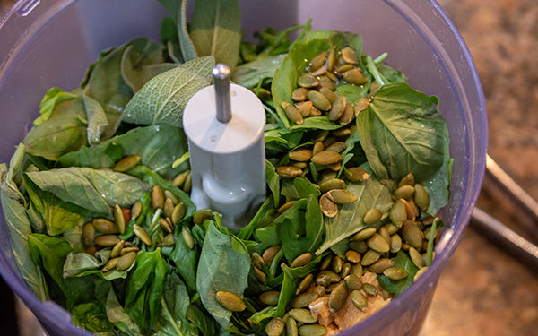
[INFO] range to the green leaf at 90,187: 0.44 metres.
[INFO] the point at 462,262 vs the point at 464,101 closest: The point at 464,101.
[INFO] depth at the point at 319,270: 0.43 metres.
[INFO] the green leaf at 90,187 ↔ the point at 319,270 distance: 0.12 metres.
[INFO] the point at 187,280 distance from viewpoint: 0.43 metres.
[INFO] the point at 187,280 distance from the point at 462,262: 0.19 metres.
